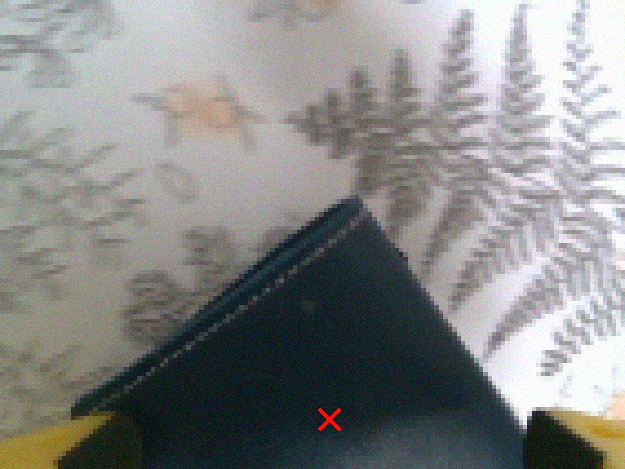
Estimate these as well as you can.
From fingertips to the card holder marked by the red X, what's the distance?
Around 0.7cm.
